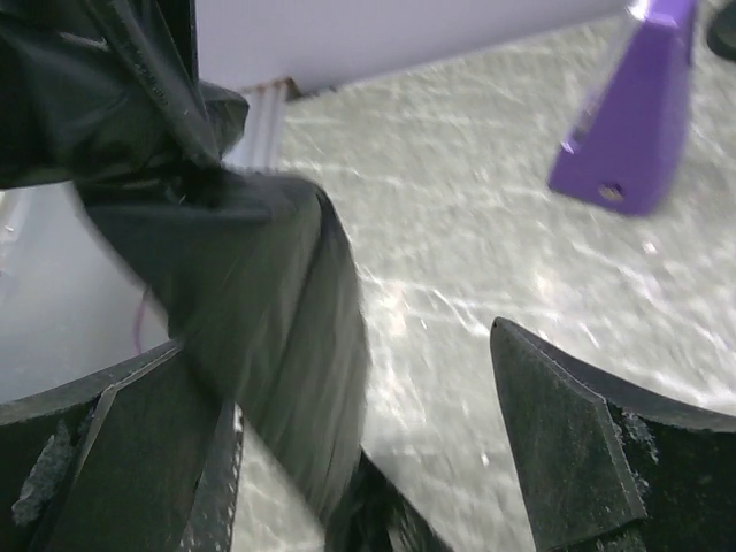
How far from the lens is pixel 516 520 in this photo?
381mm

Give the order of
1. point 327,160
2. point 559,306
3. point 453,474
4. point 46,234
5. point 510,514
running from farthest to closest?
point 46,234 → point 327,160 → point 559,306 → point 453,474 → point 510,514

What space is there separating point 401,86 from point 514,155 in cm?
20.8

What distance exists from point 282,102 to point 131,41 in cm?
62.9

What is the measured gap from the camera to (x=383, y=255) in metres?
0.531

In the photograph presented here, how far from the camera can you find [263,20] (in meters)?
0.623

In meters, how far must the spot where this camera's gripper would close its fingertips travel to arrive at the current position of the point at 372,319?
0.354

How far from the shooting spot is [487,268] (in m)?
0.483

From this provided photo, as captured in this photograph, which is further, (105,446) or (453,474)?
(453,474)

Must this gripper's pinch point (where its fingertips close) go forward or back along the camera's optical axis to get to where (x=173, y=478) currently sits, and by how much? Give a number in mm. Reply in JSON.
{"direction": "back", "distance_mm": 42}

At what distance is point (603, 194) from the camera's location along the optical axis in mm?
452

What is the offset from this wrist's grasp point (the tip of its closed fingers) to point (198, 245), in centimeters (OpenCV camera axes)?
(-3.8, -2.5, -4.0)

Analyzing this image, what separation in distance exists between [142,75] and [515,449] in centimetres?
14.0

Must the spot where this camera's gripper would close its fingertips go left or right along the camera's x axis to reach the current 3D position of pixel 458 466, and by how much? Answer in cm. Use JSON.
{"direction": "right", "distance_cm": 8.0}

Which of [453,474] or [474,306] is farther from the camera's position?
[474,306]

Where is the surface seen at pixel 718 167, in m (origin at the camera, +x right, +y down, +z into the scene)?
(0.345, -0.108, 0.452)

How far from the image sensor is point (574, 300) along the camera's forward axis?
0.442 m

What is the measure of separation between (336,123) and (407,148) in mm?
128

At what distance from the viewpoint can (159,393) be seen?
0.329 feet

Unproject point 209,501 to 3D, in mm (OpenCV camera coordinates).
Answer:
(-175, 239, 470)

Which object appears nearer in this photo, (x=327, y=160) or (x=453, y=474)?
(x=453, y=474)

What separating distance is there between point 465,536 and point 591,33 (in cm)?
60.0

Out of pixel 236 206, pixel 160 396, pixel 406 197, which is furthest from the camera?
pixel 406 197

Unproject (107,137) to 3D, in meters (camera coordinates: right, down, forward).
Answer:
(-0.062, -0.032, 0.104)

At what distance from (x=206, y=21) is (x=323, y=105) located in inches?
7.62

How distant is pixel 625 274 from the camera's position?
43.7 centimetres

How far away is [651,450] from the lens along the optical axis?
2.45 inches
